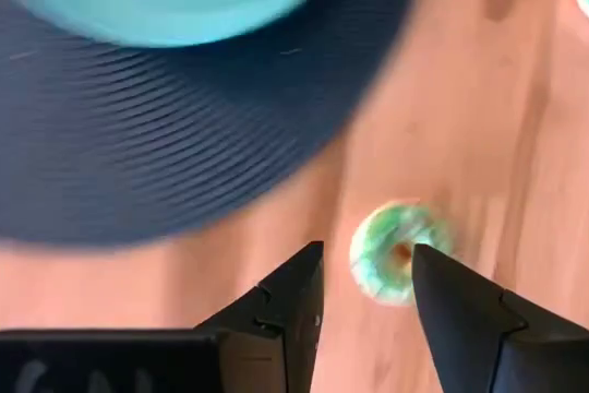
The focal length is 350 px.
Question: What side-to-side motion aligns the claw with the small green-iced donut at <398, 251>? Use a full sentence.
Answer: The off-center distance of the small green-iced donut at <398, 251> from the gripper centerline is 1.9 centimetres to the right.

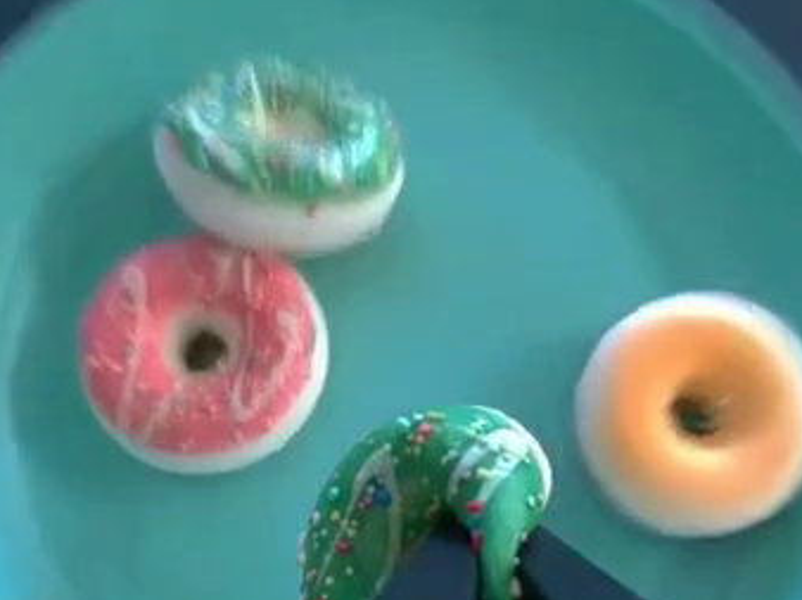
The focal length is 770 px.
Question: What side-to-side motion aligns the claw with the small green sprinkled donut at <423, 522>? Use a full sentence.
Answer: The off-center distance of the small green sprinkled donut at <423, 522> from the gripper centerline is 1.1 centimetres to the left.

